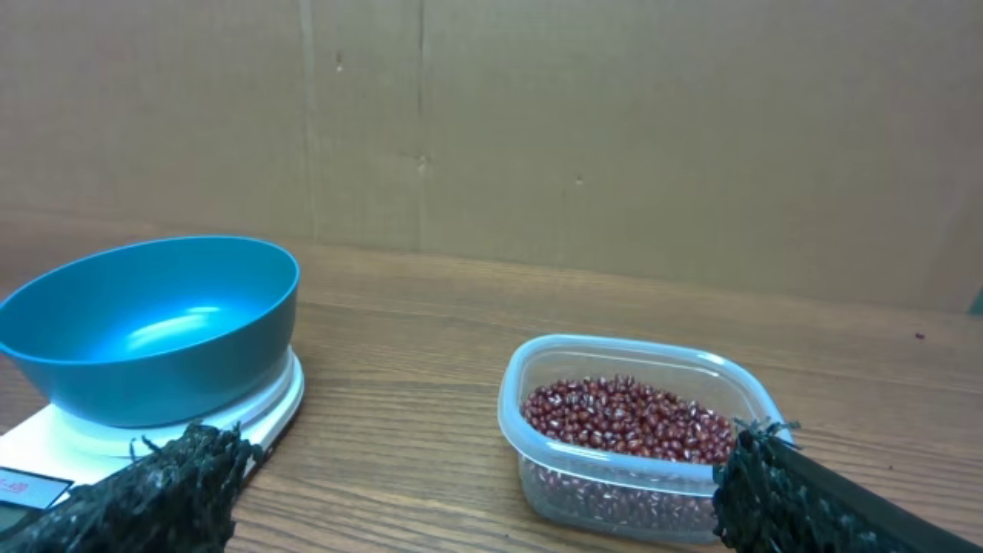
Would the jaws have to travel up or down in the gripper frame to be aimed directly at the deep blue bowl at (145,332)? down
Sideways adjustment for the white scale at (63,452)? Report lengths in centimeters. left by 25.4cm
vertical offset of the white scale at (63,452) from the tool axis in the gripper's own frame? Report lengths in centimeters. down by 14.8cm
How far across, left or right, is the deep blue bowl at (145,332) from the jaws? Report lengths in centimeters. left by 26.0cm
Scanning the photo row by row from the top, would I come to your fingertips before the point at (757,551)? yes
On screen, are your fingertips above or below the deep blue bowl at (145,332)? below
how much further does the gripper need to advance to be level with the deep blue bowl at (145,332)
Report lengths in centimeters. 24.7cm
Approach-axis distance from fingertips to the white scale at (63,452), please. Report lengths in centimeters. 15.0cm
